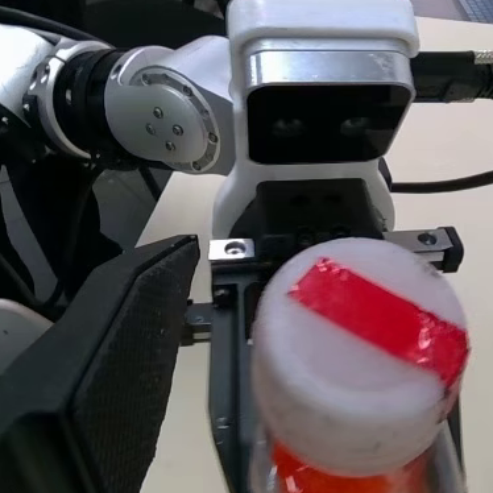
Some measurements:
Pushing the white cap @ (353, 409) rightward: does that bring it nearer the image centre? No
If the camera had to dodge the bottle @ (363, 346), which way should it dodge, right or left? Left
